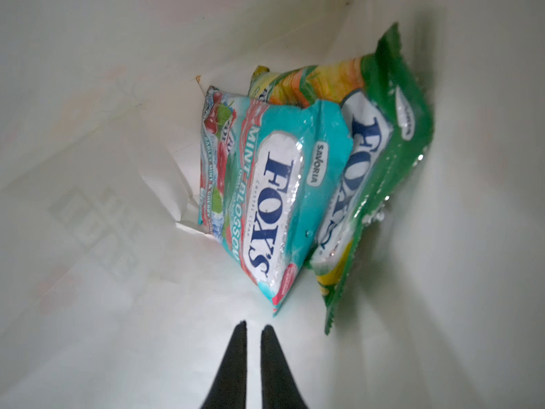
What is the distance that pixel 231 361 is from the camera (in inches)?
2.77

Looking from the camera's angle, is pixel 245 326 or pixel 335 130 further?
pixel 335 130

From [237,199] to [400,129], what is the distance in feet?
0.333

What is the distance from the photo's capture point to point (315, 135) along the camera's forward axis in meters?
0.116

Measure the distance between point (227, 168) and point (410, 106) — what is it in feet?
0.388

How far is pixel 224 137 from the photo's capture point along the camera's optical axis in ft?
0.570

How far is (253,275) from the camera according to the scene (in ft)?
0.529

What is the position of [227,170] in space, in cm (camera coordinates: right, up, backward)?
(-3.5, 2.4, -17.2)

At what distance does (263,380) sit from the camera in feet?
0.208

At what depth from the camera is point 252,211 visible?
148 mm

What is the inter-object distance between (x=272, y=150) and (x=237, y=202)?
4.8cm

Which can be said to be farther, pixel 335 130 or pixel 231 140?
pixel 231 140

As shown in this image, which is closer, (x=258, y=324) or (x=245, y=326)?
(x=245, y=326)

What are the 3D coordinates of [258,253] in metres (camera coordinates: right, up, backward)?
(-0.010, -0.031, -0.152)

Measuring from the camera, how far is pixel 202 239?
25.9 cm

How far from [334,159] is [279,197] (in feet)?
0.120

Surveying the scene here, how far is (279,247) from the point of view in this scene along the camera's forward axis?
143 mm

